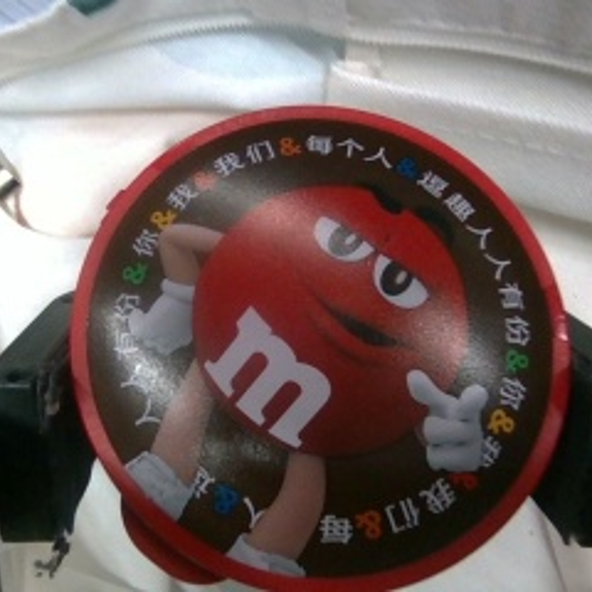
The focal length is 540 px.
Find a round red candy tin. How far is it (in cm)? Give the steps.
Pixel: (319, 344)
Opposite edges: (72, 347), (566, 347)
Apparent span = 566 − 72 = 494 px
True span ≈ 6.7 cm
Depth = focal length × true span / apparent span = 540 × 6.7 / 494 = 7.3 cm
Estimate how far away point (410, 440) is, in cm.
7.1
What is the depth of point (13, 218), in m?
0.16
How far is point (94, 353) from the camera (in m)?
0.07
